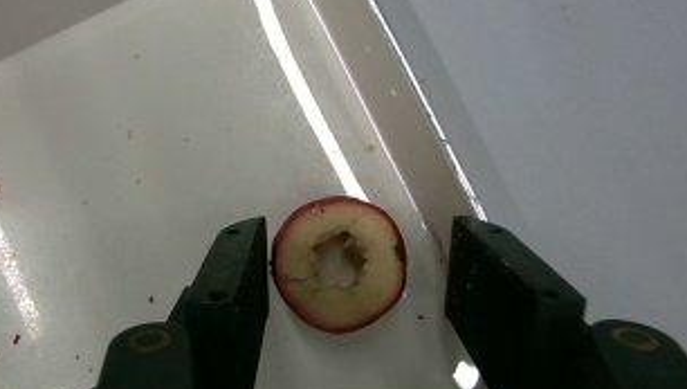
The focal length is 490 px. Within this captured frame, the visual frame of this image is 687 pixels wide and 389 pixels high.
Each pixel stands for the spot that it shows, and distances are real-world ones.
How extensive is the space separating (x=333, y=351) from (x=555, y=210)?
0.07m

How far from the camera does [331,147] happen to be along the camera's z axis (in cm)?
12.2

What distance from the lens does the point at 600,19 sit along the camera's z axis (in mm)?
131

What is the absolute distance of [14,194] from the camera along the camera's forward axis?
12.0cm

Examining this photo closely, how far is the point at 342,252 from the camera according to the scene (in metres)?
0.11

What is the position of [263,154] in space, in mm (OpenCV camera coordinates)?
(-20, -10, 122)

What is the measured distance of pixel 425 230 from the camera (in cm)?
11.9

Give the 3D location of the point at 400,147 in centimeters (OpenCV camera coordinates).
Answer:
(1.3, -1.1, 11.8)

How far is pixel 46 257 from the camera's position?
11.7 centimetres

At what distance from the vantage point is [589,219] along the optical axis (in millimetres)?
124

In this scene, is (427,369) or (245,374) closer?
(245,374)

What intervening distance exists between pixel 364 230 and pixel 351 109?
36 millimetres

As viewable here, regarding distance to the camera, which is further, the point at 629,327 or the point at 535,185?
the point at 535,185

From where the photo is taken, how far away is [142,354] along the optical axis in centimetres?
5.9

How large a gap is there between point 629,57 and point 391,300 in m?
0.09

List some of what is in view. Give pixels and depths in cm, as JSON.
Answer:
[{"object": "tray", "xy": [120, 122], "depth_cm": 12.3}, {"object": "cored red fruit slice", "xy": [340, 264], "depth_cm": 10.6}]
